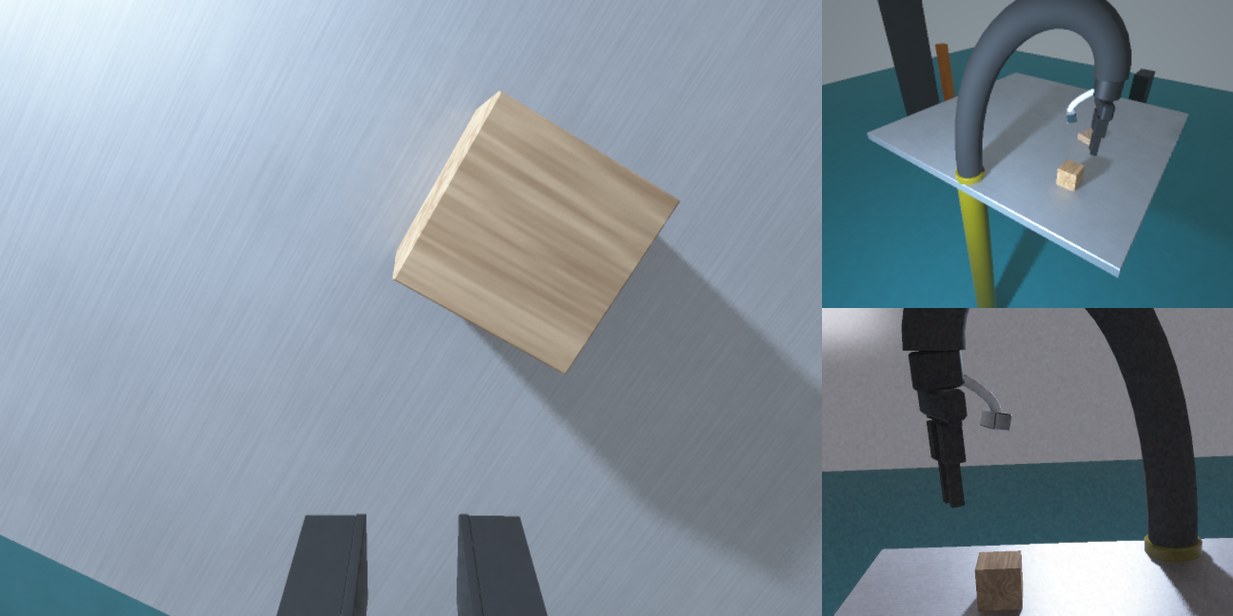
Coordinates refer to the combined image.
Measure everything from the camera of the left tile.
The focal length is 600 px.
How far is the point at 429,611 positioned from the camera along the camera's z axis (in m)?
0.27

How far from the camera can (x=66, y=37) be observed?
0.688 ft

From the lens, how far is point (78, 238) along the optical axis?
22.6 centimetres

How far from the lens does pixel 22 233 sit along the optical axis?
22.6 centimetres

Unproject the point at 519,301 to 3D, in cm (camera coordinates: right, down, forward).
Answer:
(3.1, -0.2, 17.2)

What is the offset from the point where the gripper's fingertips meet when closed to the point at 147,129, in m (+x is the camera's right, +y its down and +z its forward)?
(-0.095, -0.107, 0.115)

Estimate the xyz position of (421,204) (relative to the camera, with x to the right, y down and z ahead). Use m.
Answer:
(0.004, -0.038, 0.223)

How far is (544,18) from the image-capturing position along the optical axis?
0.21m

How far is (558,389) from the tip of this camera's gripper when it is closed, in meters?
0.15

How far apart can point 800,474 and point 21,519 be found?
32.7 centimetres

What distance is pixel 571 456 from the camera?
0.25 m

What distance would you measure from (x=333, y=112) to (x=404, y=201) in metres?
0.04

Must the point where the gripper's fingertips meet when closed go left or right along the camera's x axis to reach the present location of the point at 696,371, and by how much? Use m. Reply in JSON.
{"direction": "right", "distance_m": 0.113}

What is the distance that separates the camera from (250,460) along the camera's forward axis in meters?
0.25

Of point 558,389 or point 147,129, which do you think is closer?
point 147,129

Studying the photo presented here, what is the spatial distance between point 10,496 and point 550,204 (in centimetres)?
24.7

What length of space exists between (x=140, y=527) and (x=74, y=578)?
1.34m

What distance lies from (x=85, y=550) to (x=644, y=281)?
0.26 m

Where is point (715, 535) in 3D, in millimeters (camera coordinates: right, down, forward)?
(130, 97, 256)

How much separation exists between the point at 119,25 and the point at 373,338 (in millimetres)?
142

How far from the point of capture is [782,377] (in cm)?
24.0

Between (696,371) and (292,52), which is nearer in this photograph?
(292,52)

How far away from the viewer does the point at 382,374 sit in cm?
23.9
